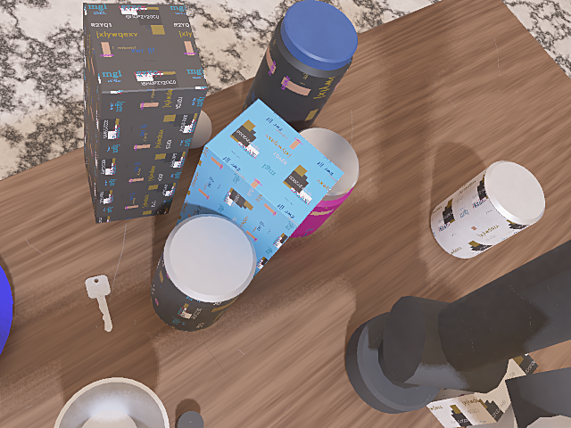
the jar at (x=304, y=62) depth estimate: 501 mm
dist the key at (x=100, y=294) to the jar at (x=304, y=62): 281 mm
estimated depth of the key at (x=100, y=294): 494 mm
